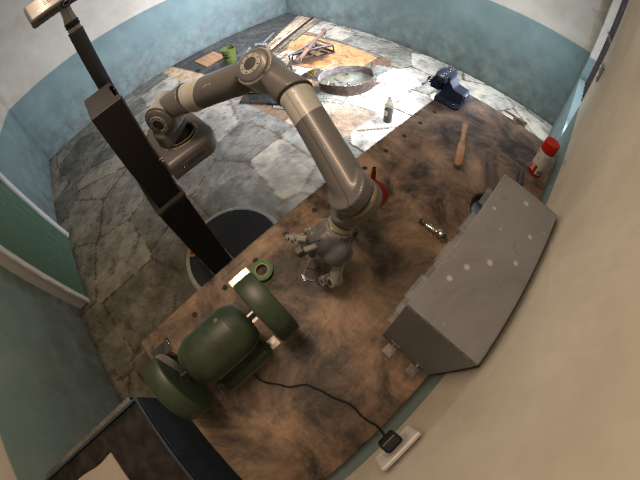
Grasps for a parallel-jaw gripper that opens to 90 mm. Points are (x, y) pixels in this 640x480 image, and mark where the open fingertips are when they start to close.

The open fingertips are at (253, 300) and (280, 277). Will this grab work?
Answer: No

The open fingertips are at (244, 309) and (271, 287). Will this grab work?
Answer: Yes

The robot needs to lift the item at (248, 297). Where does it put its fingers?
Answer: [[250, 316], [277, 292]]

